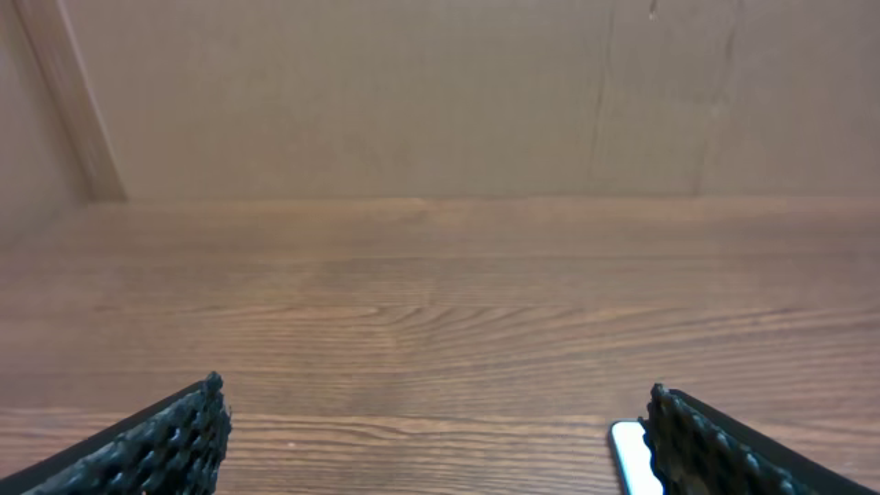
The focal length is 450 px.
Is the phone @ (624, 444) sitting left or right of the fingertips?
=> Right
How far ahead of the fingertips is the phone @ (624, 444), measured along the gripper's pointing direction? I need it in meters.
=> 0.12 meters
